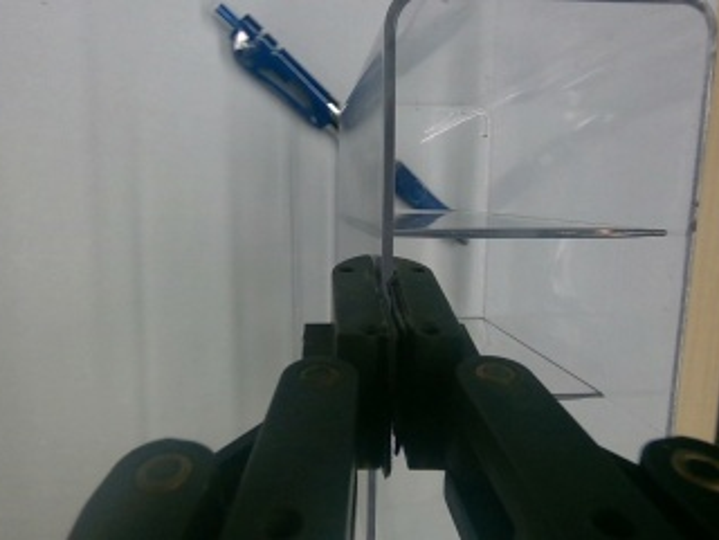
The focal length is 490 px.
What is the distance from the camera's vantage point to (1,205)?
158 mm

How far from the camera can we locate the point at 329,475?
2.12 inches

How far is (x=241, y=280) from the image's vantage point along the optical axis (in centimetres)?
20.0

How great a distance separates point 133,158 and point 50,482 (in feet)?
0.411

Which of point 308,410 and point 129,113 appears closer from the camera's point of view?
point 308,410

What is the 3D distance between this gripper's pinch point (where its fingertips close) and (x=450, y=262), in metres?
0.141

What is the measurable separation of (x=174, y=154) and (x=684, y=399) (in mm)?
412

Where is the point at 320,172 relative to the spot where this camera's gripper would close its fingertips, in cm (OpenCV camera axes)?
(-2.0, -5.1, 9.7)

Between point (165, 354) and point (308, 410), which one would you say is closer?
point (308, 410)

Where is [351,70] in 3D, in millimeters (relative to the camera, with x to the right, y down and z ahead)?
(-4, -86, 211)

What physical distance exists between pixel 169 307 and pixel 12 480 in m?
0.083

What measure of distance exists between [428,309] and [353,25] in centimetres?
16.5

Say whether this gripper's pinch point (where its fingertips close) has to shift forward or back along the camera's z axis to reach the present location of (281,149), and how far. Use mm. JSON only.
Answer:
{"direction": "forward", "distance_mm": 88}

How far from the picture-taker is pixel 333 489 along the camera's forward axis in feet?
0.171

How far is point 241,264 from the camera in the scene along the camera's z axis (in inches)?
7.83

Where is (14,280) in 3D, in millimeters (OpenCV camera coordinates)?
(-120, 3, 162)

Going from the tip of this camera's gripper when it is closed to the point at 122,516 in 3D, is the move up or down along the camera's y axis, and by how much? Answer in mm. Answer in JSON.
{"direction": "down", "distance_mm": 17}

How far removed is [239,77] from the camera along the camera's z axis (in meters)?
0.189

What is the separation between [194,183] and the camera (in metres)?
0.186

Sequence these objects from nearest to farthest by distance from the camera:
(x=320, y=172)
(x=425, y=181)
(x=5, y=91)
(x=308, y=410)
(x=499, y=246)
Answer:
(x=308, y=410), (x=5, y=91), (x=320, y=172), (x=425, y=181), (x=499, y=246)

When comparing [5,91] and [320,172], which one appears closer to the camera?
[5,91]

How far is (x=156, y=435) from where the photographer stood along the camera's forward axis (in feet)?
0.628

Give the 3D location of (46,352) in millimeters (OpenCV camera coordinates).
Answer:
(-113, 30, 169)

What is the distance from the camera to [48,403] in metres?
0.172

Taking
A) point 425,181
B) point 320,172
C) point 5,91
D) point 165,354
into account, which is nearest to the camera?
point 5,91

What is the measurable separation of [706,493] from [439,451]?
0.121ft

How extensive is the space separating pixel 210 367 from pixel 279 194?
0.077 meters
